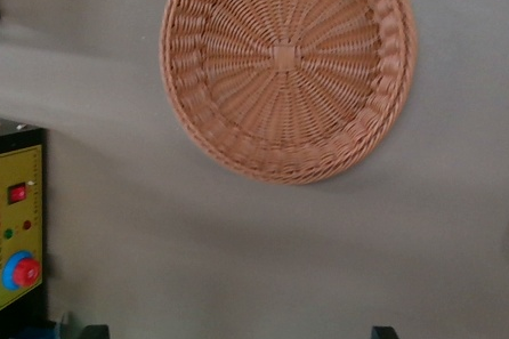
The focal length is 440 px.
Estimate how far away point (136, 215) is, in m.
0.650
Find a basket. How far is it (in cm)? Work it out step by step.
Location: (288, 39)
Opposite edges: (161, 47), (415, 47)
Size in the image = 415 - 161 = 254 px
Real size ≈ 28.8 cm
Distance = focal length * real size / size in the image = 440 * 28.8 / 254 = 49.9 cm
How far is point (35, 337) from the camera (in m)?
0.690
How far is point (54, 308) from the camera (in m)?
0.733
